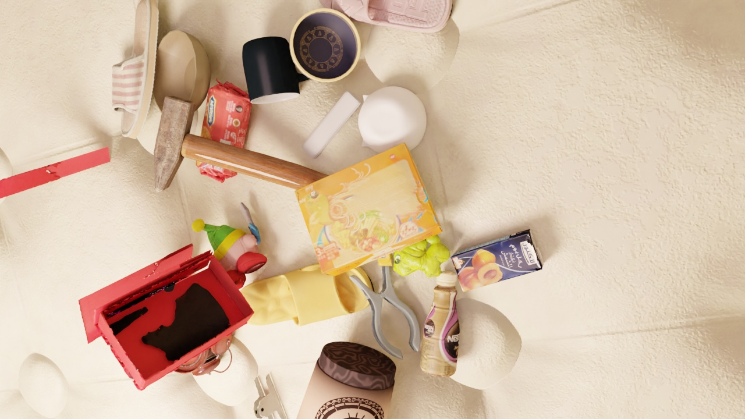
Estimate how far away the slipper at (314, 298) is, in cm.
94.0
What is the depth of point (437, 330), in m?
0.844
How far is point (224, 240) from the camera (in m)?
0.917
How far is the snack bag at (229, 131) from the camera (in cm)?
94.8
